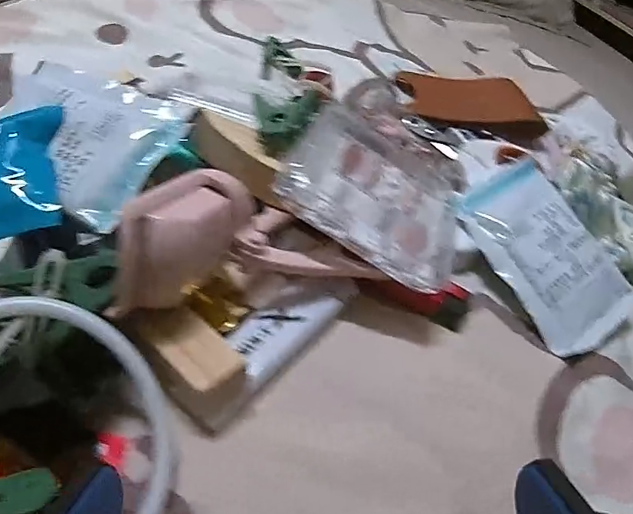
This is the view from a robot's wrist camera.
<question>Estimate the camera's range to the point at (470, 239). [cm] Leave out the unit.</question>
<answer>20.8</answer>
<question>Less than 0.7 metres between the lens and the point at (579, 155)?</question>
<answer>yep</answer>
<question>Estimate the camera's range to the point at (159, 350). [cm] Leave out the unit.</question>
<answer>13.4</answer>
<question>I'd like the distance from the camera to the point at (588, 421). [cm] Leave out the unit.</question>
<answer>16.3</answer>
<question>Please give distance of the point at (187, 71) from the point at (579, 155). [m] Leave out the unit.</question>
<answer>0.285</answer>
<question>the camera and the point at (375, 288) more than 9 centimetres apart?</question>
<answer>yep</answer>
